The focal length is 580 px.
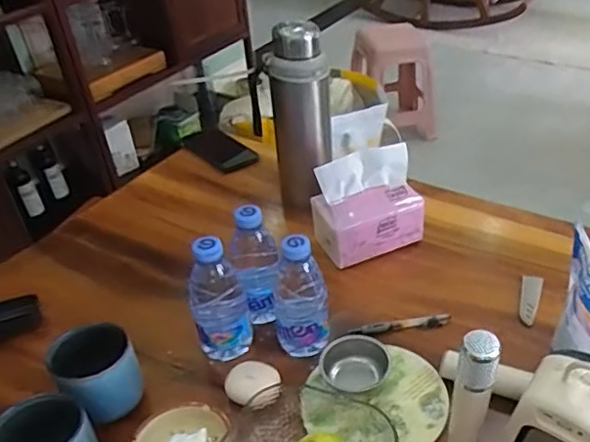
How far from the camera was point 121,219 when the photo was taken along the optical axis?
1.010 m

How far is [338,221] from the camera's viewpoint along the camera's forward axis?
0.840m

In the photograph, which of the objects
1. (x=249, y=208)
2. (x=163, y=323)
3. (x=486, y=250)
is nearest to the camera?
(x=249, y=208)

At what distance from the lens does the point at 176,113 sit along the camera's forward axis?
2.593 m

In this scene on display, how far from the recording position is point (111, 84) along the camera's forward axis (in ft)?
7.338

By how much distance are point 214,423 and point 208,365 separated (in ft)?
0.347

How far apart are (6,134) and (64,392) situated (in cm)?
154.0

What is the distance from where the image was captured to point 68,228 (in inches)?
39.88

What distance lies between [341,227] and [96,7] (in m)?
1.760

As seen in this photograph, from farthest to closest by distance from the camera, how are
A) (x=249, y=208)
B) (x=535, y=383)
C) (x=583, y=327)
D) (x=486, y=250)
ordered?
(x=486, y=250), (x=249, y=208), (x=583, y=327), (x=535, y=383)

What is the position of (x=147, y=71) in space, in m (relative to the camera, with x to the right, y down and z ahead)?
(-0.547, -0.562, 2.373)

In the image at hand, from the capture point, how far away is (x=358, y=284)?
2.728 feet

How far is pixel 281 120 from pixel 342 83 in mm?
475

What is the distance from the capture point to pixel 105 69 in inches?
87.72

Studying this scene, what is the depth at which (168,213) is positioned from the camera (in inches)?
40.59

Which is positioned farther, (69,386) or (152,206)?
(152,206)

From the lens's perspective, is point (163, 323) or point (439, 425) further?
point (163, 323)

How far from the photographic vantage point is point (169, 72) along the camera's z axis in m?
2.427

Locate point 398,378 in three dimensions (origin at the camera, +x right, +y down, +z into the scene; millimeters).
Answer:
(124, 190, 674)

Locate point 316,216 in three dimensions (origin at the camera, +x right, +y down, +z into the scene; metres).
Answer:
(0.034, -0.006, 0.870)

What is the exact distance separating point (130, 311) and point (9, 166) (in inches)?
56.05

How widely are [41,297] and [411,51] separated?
202.7cm

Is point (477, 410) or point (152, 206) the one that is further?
point (152, 206)
